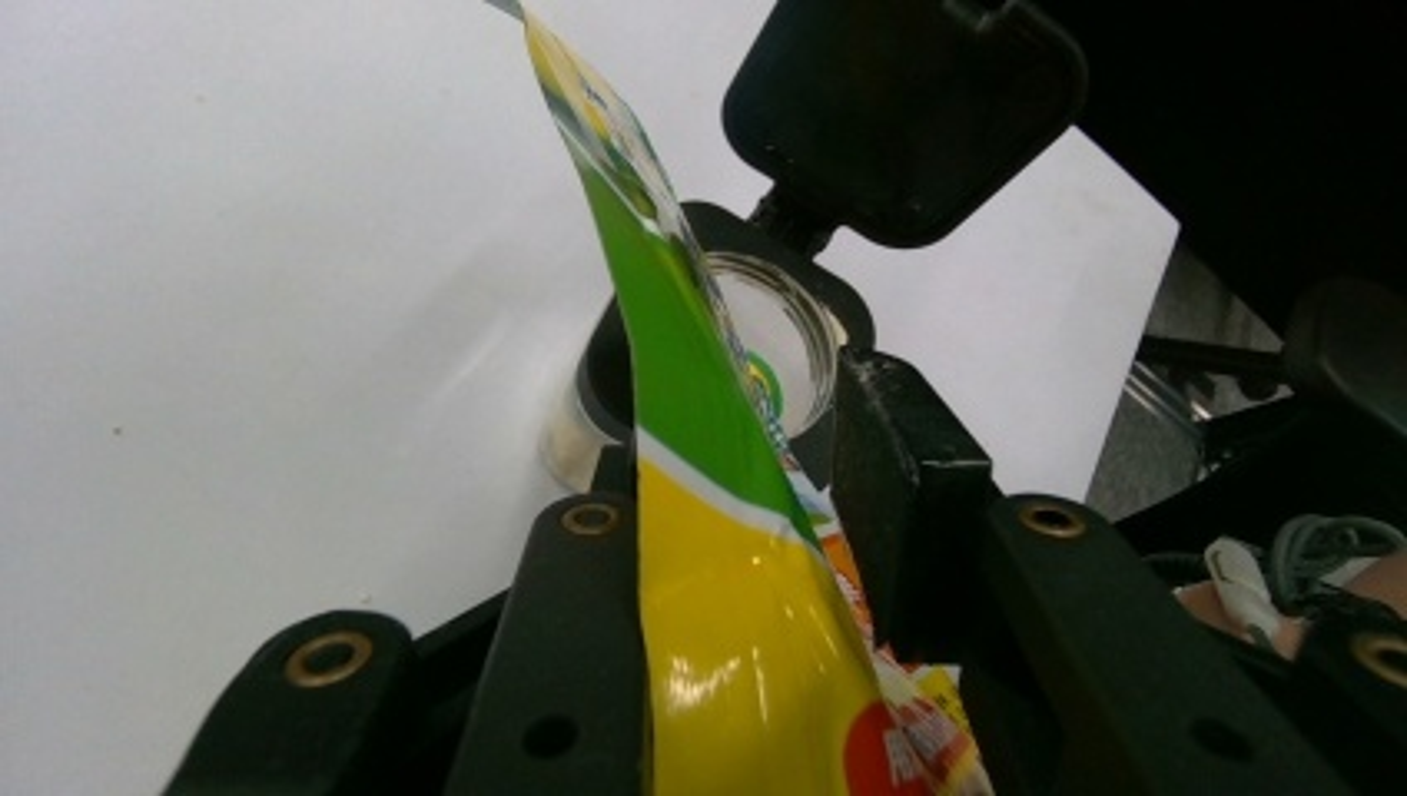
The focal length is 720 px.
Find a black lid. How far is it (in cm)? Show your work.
Position in the image: (900, 97)
Edges: (725, 122), (1070, 122)
Apparent span = 1070 - 725 = 345 px
True span ≈ 8.5 cm
Depth = focal length * true span / apparent span = 720 * 8.5 / 345 = 17.7 cm
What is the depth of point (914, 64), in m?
0.170
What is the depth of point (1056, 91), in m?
0.163
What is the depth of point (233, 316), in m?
0.229
